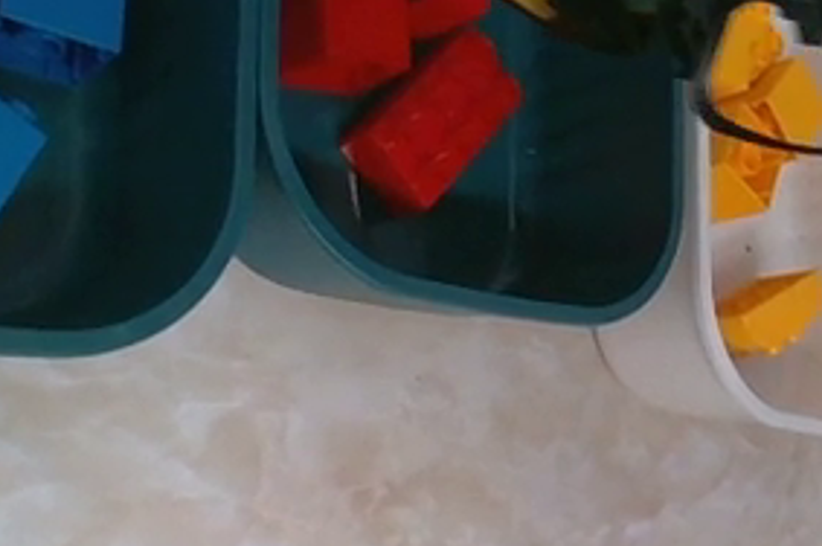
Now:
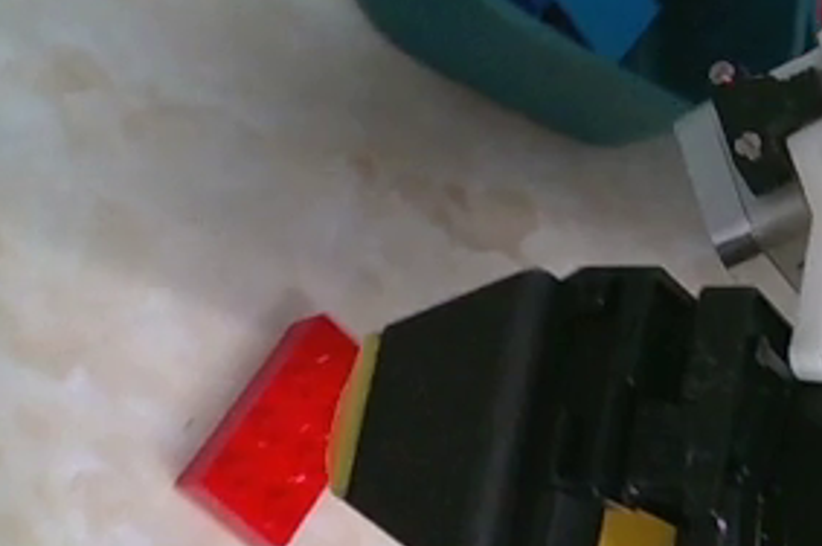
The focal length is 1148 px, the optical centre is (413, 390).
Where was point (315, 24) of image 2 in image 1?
out of view
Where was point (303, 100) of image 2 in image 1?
out of view
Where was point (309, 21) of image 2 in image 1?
out of view
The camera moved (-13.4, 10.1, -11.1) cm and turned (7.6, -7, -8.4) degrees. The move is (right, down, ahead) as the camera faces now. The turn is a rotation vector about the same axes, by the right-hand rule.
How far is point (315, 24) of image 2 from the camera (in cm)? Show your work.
Match in image 1: out of view, so can't triangulate
Estimated depth: about 36.5 cm
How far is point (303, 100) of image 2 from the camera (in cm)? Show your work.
Match in image 1: out of view, so can't triangulate
Estimated depth: about 35.9 cm
